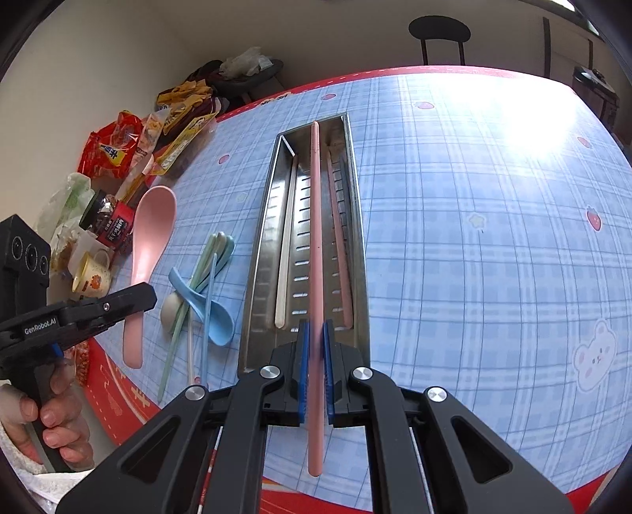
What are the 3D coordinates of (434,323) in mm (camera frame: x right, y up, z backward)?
(91, -45, -164)

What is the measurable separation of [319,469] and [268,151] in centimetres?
39.0

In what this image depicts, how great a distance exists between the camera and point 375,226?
220 mm

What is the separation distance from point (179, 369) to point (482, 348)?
30.7 cm

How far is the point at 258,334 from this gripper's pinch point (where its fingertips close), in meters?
0.076

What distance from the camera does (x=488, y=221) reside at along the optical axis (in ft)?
0.579

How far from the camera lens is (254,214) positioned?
0.294 m

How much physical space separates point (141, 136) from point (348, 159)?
2.828ft

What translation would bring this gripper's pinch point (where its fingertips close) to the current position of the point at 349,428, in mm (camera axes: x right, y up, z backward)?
(25, -89, -24)

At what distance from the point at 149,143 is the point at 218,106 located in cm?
30.6

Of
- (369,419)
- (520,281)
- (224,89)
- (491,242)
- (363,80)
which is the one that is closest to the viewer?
(369,419)

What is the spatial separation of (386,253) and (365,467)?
18.0 cm

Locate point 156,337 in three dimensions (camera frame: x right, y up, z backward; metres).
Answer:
(-0.220, -0.103, -0.275)

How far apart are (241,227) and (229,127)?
0.339 metres

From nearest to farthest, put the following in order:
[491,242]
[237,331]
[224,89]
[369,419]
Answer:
[369,419] → [491,242] → [237,331] → [224,89]

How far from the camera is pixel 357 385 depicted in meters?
0.076

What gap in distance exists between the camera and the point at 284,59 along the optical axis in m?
0.888

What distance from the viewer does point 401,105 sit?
0.950 ft

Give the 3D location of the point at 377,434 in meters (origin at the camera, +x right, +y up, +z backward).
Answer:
(0.017, -0.046, -0.053)

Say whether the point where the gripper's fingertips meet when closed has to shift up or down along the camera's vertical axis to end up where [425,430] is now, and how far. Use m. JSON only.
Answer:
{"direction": "down", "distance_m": 0.017}

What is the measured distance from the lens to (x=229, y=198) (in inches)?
13.15

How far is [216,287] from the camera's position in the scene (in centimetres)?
26.5

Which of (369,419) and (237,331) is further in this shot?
(237,331)

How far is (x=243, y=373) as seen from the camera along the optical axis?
0.162 metres

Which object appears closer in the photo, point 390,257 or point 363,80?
point 390,257

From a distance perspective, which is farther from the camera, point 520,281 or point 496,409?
point 520,281

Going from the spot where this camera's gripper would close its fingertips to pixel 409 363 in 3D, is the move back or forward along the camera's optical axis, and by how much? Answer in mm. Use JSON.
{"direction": "forward", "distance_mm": 30}
